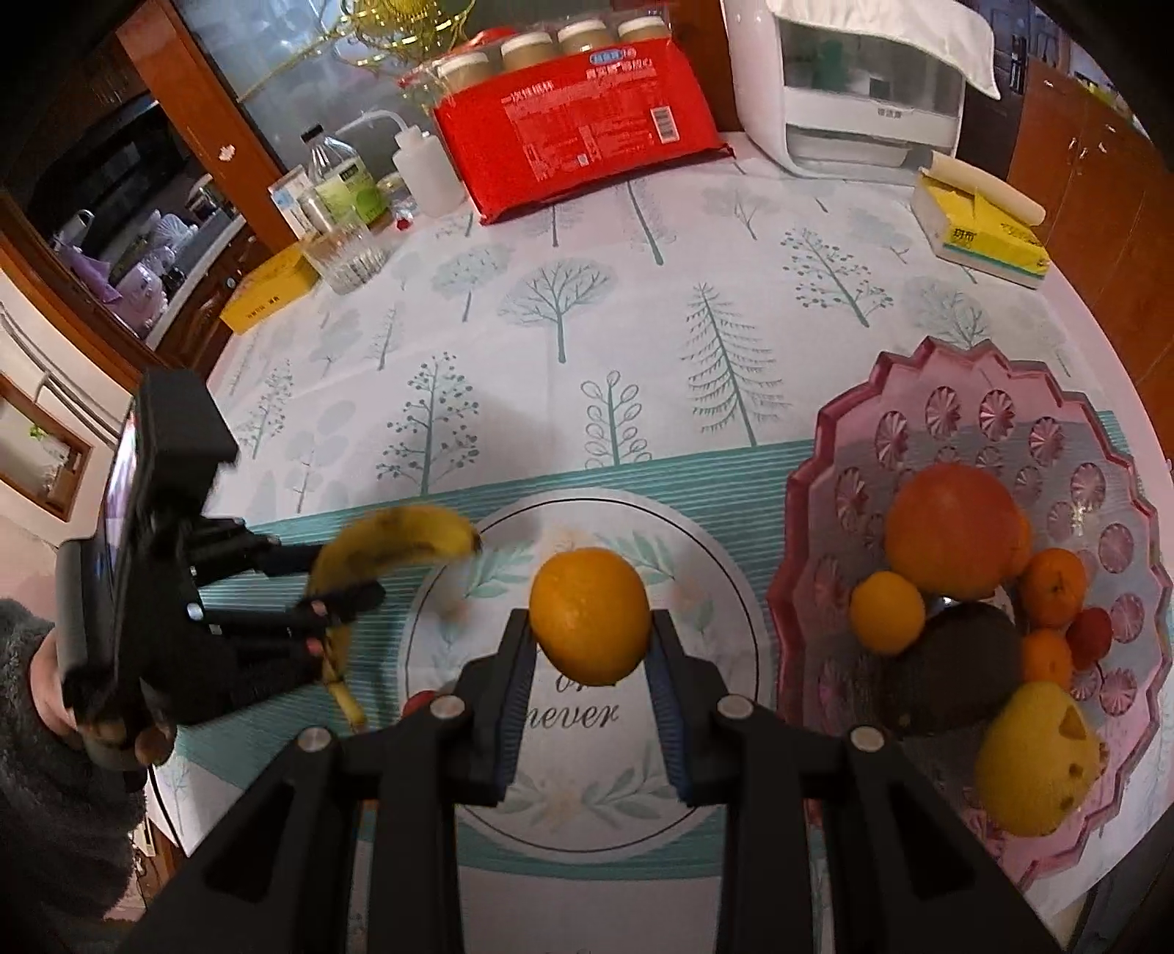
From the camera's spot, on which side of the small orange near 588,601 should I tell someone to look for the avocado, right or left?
Right.
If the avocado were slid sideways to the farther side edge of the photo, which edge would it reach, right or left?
Left.
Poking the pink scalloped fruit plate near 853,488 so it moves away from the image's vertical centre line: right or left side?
Left.
